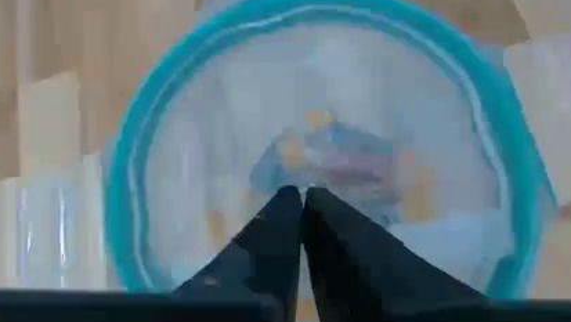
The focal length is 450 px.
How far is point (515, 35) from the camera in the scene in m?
0.206

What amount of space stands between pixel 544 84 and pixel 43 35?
0.279m

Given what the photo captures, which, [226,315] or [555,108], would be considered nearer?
[226,315]

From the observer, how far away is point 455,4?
21.4 cm

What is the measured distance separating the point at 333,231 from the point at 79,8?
0.832 ft

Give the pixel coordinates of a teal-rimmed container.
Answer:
(322, 141)

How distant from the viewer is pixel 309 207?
0.308 feet

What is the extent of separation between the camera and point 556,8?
20.4cm

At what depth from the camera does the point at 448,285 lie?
63 millimetres

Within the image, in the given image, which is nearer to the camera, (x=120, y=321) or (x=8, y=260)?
(x=120, y=321)

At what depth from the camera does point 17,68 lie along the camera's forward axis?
269 millimetres

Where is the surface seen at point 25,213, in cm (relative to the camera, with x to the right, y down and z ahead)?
(-14.6, 2.9, 24.5)

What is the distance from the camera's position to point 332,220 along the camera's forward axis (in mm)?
86

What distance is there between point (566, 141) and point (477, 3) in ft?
0.243

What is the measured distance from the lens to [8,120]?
26.2cm

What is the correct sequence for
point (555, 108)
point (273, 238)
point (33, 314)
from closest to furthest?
point (33, 314) → point (273, 238) → point (555, 108)

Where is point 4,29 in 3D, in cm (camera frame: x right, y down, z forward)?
(-18.5, -8.6, 27.8)

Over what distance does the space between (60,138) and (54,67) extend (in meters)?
0.047
